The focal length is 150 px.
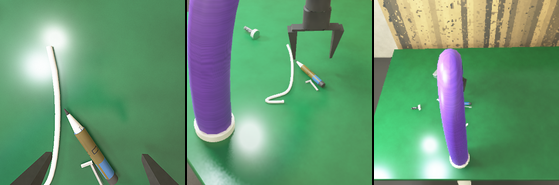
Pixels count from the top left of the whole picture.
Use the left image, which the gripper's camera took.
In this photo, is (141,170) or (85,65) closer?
(85,65)

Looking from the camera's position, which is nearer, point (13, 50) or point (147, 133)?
point (13, 50)

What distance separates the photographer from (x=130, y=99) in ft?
0.611

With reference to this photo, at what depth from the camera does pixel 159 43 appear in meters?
0.172

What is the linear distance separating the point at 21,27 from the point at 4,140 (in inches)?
5.58

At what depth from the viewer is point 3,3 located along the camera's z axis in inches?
6.52

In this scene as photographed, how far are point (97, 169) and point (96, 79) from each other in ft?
0.409

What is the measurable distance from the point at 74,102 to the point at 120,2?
0.124 m

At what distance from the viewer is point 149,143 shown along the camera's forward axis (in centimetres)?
19.9

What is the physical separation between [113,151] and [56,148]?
0.075m

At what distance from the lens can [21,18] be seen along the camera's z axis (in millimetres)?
168

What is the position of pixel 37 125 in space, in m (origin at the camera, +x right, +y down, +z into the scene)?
(-0.070, 0.043, 0.195)

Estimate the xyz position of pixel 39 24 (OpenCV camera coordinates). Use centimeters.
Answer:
(-5.9, -7.5, 17.0)

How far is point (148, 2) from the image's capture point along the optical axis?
0.535 feet

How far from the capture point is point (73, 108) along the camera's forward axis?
0.190 metres

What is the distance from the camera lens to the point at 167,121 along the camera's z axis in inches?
7.56

